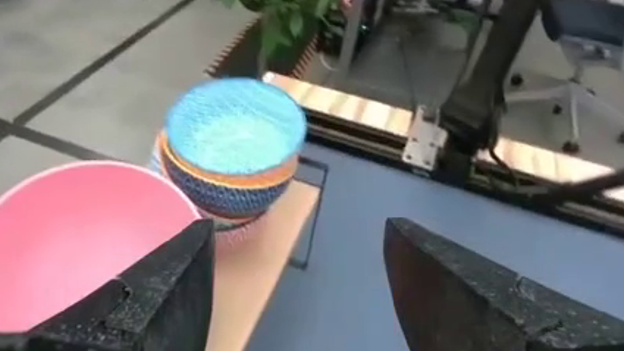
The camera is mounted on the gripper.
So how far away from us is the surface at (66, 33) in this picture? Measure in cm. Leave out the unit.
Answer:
257.9
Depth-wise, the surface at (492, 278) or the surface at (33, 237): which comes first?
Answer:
surface at (492, 278)
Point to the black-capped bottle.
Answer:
Not found
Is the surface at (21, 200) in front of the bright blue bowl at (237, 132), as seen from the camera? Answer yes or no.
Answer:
Yes
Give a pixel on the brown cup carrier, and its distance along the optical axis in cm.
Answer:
Not in this picture
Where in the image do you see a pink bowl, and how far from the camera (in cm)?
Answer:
(69, 257), 34.1 cm
